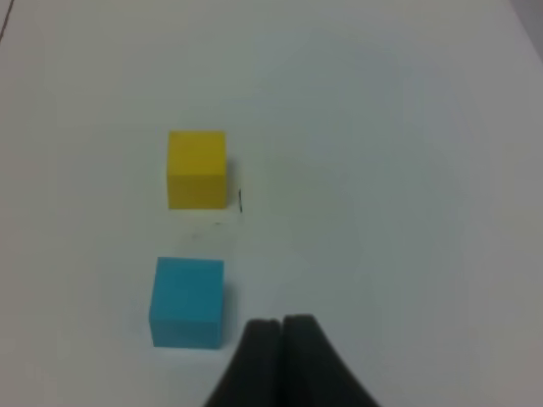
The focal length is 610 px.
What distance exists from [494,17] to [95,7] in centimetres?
37.7

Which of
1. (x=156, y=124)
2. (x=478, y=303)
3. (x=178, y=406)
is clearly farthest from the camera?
(x=156, y=124)

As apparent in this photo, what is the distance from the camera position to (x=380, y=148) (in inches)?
19.09

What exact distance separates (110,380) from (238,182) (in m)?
0.17

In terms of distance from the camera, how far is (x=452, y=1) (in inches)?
24.04

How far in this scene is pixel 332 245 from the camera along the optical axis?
42.7 centimetres

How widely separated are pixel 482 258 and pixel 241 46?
276 millimetres

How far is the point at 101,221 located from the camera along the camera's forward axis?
42.3 cm

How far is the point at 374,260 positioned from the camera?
0.42 m

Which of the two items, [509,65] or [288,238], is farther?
[509,65]

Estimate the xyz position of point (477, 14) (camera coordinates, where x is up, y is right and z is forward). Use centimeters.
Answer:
(18.1, 19.7, 59.9)

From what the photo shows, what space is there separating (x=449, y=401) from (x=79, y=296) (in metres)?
0.23

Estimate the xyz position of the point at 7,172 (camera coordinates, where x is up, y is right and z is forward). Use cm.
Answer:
(2.2, -19.1, 44.3)

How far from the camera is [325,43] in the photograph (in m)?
0.56

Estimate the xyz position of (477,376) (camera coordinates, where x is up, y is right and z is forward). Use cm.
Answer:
(-10.3, 12.2, 37.4)

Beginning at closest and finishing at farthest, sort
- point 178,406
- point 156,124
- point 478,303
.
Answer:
point 178,406, point 478,303, point 156,124

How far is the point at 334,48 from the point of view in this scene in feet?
1.83

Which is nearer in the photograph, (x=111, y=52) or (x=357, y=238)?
(x=357, y=238)

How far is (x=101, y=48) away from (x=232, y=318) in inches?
11.17

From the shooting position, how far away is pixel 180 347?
37.1 cm

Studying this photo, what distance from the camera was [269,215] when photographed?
0.44 m

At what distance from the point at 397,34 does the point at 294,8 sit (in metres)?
0.10

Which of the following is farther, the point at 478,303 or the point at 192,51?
the point at 192,51
